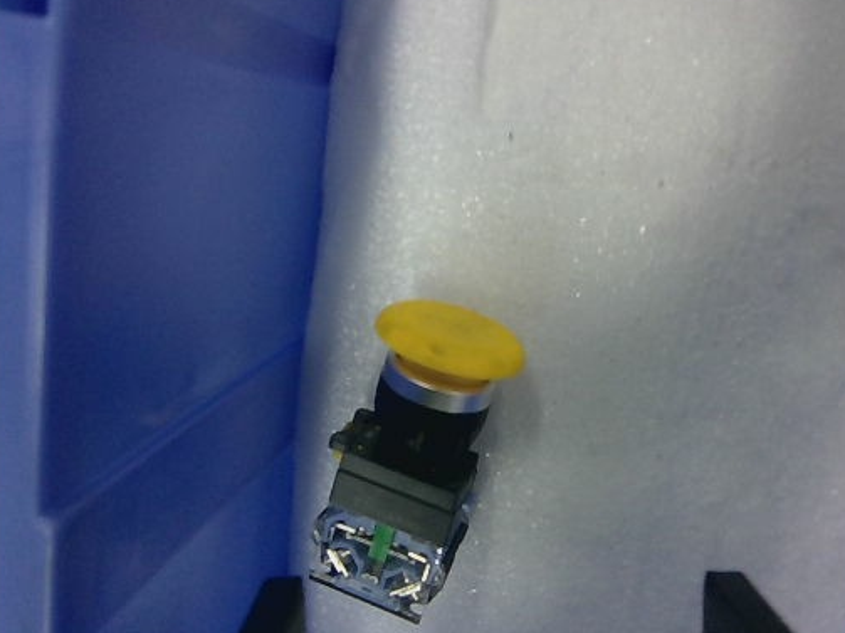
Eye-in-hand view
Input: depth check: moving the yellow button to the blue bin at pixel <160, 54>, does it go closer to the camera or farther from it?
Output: Closer
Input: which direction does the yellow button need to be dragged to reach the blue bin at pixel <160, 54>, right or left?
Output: Left
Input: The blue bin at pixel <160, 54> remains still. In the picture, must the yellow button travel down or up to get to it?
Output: Up
